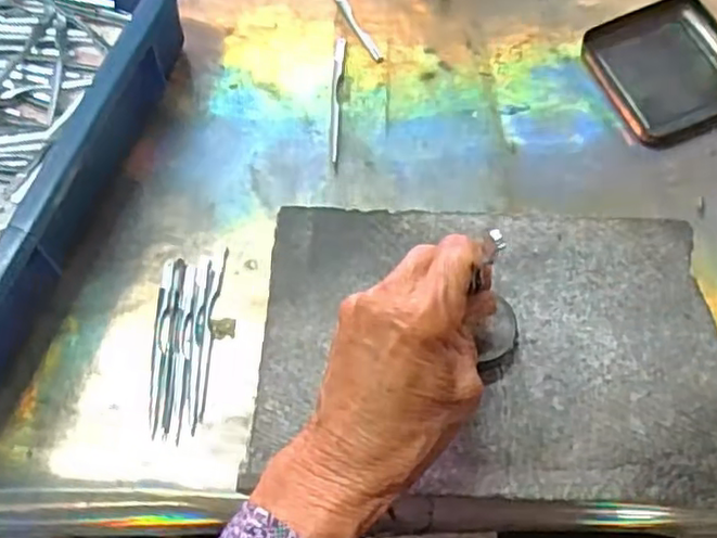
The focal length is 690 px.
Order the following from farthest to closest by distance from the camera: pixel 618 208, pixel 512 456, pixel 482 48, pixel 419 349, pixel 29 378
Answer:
pixel 482 48 → pixel 618 208 → pixel 29 378 → pixel 512 456 → pixel 419 349

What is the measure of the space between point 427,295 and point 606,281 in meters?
0.154

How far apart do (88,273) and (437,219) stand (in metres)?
0.220

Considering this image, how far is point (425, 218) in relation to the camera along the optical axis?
1.272 ft

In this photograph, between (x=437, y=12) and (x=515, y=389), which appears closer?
(x=515, y=389)

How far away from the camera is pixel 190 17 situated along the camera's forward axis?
0.526m

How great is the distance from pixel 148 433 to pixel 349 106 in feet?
0.834

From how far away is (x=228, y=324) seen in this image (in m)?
0.425

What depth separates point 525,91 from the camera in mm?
497

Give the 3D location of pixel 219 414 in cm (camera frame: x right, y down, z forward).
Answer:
(-8.1, 8.5, 40.4)

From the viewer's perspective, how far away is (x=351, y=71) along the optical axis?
501 millimetres

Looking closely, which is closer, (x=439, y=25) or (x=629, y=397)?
(x=629, y=397)

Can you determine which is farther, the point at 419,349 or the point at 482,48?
the point at 482,48

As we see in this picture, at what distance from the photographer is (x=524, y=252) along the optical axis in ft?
1.242

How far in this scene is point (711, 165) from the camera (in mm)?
475

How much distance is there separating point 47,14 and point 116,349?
0.262m

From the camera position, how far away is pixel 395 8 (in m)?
0.527

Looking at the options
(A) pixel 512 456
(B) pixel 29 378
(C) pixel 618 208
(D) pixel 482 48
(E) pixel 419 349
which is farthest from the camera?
(D) pixel 482 48

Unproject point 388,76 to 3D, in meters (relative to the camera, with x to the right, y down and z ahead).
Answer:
(0.022, -0.139, 0.498)

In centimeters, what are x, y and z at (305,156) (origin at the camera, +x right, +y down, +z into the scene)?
(-3.6, -7.7, 47.4)

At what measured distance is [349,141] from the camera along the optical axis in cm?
47.7

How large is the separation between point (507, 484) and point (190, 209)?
0.261 metres

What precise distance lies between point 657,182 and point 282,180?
256mm
